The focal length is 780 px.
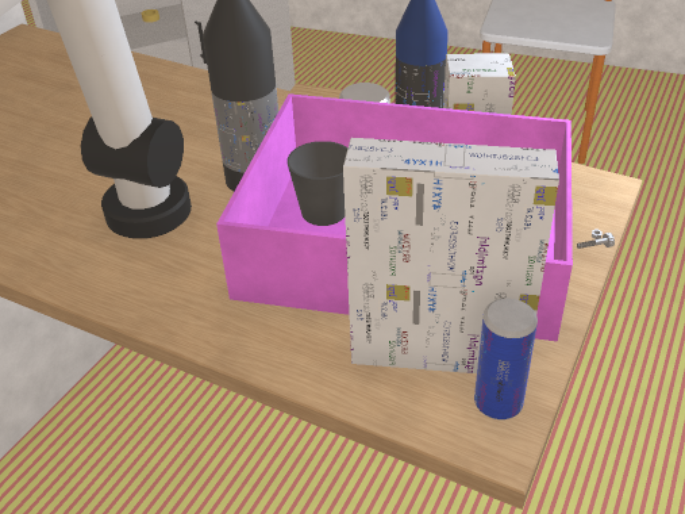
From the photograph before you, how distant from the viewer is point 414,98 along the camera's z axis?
45.19 inches

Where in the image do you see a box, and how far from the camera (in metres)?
(441, 245), 0.761 metres

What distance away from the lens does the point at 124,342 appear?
962 mm

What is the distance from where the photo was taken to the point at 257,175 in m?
1.007

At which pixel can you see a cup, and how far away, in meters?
(319, 192), 1.028 meters

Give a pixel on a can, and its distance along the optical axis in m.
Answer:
(504, 357), 0.762 m

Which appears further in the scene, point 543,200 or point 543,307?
point 543,307

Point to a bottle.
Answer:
(239,76)

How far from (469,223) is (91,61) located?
47.9 cm

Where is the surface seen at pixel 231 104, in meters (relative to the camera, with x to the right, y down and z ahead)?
(-0.147, -0.202, 1.043)

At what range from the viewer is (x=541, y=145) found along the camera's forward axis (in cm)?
107.5

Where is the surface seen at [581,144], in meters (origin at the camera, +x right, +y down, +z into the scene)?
(0.850, -0.400, 2.713)

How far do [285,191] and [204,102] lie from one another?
306 millimetres

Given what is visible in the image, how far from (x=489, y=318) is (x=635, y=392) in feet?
4.634

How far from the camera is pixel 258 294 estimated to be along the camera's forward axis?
965 millimetres

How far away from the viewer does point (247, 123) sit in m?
1.061

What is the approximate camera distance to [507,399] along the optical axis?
803mm

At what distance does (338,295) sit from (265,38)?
1.138ft

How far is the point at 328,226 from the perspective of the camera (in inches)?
42.40

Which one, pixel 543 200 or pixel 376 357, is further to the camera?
pixel 376 357
